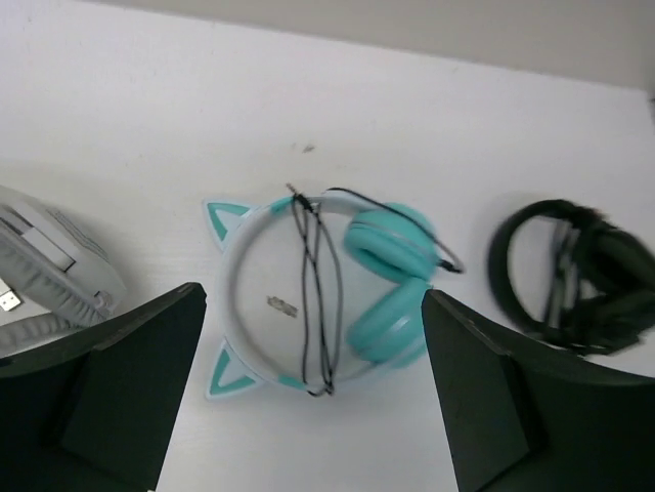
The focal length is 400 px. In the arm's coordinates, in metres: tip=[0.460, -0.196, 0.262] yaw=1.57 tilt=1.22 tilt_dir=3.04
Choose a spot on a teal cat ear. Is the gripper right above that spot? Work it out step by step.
Teal cat ear: pixel (223, 214)
Spot straight below the gripper: (249, 345)
Offset right in the picture ≈ -0.034 m
Offset up in the picture ≈ 0.115 m
Picture right, in the arm's axes = (cos(yaw), sin(yaw)) = (cos(1.57), sin(1.57)) = (0.001, 1.000)
Picture up, in the arm's axes = (-sin(yaw), cos(yaw)) = (-1.000, 0.001)
Move = offset right · picture right + offset up · picture up = -0.034 · (0.001, 1.000) + 0.115 · (-1.000, 0.001) = (-0.115, -0.034) m
Goal = tip + move = (0.460, -0.196) + (-0.115, -0.034) = (0.345, -0.230) m
Distance to move = √((-0.115)² + (-0.034)²) = 0.120 m
Lined up (within 0.02 m)? 0.120 ≥ 0.02, so no
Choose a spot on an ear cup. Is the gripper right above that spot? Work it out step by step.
Ear cup: pixel (387, 245)
Spot straight below the gripper: (249, 345)
Offset right in the picture ≈ 0.103 m
Offset up in the picture ≈ 0.081 m
Picture right, in the arm's axes = (cos(yaw), sin(yaw)) = (cos(1.57), sin(1.57)) = (0.001, 1.000)
Picture up, in the arm's axes = (-sin(yaw), cos(yaw)) = (-1.000, 0.001)
Move = offset right · picture right + offset up · picture up = 0.103 · (0.001, 1.000) + 0.081 · (-1.000, 0.001) = (-0.081, 0.103) m
Goal = tip + move = (0.460, -0.196) + (-0.081, 0.103) = (0.379, -0.093) m
Distance to move = √((-0.081)² + 0.103²) = 0.131 m
Lined up (within 0.02 m)? 0.131 ≥ 0.02, so no
